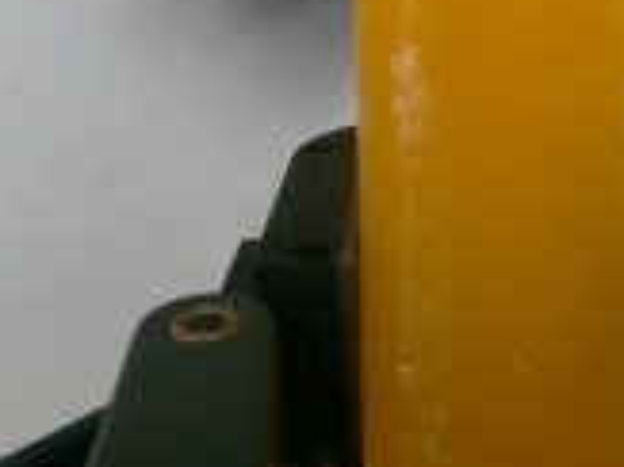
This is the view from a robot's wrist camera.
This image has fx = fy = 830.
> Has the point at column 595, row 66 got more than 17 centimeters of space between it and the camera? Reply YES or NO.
NO
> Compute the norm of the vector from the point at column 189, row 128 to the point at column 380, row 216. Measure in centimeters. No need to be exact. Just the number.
19
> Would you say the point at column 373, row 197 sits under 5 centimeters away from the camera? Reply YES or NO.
NO
